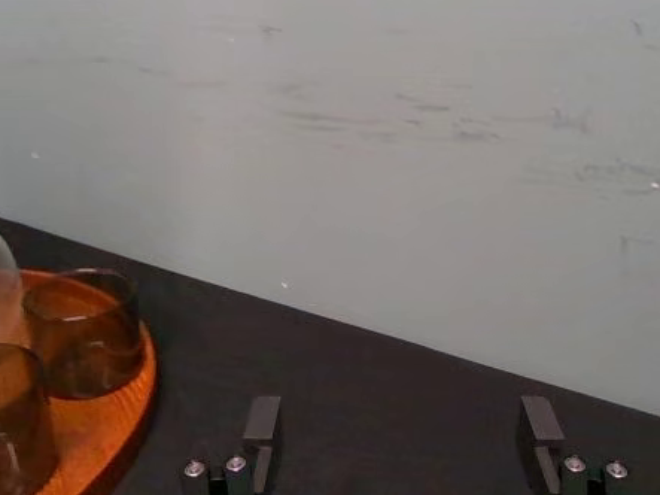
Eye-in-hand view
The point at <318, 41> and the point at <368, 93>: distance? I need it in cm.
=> 5.3 cm.
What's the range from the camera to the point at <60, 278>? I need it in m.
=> 0.398 m.
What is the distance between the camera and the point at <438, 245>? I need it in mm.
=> 428 mm.
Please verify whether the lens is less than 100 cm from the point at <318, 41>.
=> Yes.
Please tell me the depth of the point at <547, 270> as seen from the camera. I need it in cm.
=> 39.5 cm.
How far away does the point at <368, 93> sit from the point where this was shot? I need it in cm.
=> 41.8 cm.
